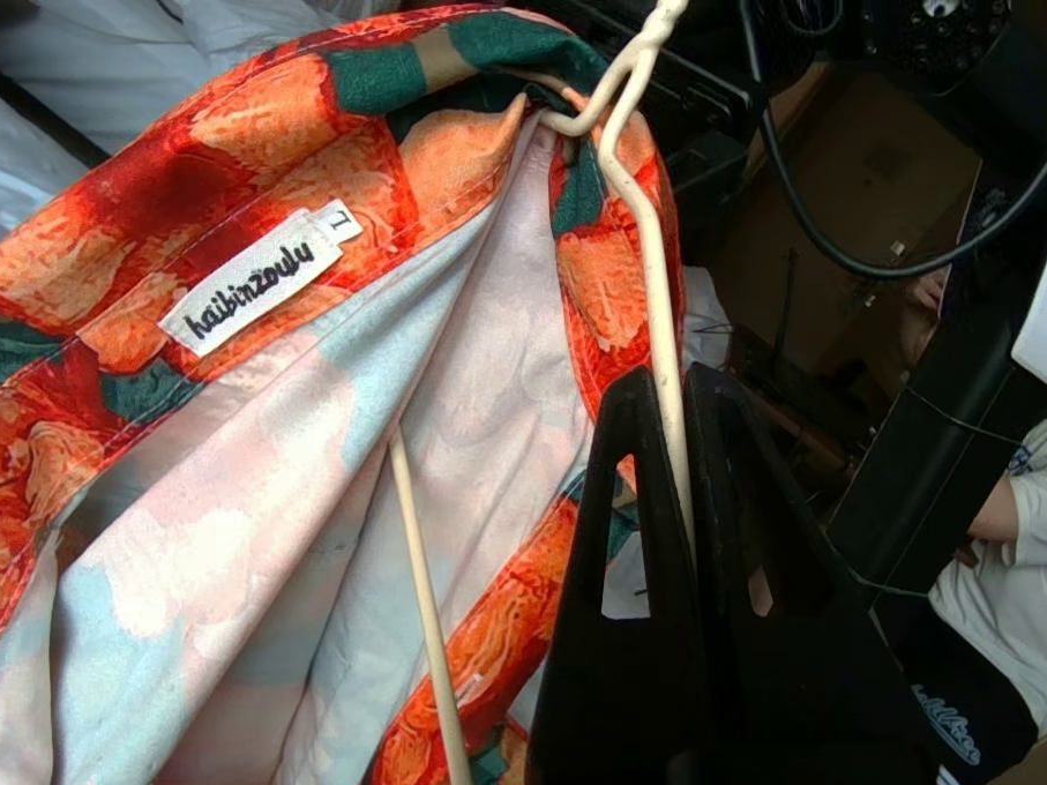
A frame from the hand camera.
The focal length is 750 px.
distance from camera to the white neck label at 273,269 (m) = 0.182
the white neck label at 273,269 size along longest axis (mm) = 56
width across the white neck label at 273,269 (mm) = 15
